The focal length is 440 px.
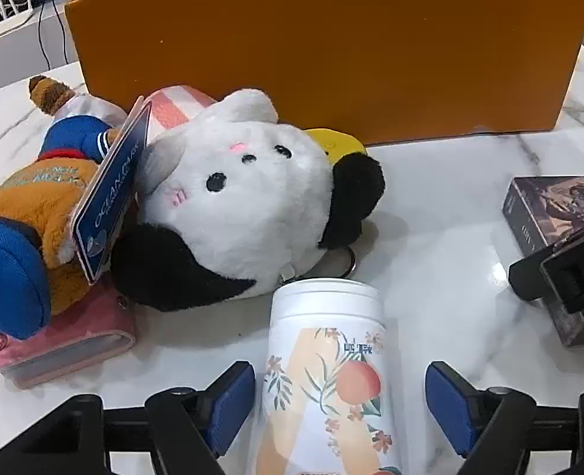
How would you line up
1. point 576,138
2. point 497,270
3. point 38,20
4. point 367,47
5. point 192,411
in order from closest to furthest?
point 192,411 < point 497,270 < point 367,47 < point 576,138 < point 38,20

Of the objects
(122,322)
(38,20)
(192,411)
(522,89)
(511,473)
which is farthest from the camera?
(38,20)

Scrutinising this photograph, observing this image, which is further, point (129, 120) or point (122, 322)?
point (122, 322)

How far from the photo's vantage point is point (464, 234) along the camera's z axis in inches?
8.08

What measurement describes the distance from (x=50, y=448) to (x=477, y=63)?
25.8cm

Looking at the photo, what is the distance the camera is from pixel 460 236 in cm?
20.5

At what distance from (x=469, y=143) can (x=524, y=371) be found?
0.16 metres

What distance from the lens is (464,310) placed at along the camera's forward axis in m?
0.18

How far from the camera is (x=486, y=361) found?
0.520ft

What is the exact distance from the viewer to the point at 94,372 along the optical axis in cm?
17.0

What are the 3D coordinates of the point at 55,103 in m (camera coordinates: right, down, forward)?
(-0.120, -0.068, 0.191)

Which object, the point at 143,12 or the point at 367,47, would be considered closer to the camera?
the point at 143,12

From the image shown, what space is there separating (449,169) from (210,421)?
7.80 inches

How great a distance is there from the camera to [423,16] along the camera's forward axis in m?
0.20

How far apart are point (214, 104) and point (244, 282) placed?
7.7 centimetres

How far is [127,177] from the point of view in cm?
15.2

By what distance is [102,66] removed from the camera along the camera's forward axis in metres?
0.19

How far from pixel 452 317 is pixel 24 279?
16.5cm

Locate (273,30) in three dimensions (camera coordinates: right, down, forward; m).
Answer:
(-0.011, -0.101, 0.197)

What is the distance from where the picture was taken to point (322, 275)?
0.19 metres

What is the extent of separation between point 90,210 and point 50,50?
4.264ft

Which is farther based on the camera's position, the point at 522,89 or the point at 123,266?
the point at 522,89

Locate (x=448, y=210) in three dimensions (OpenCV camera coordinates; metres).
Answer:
(0.081, -0.015, 0.217)
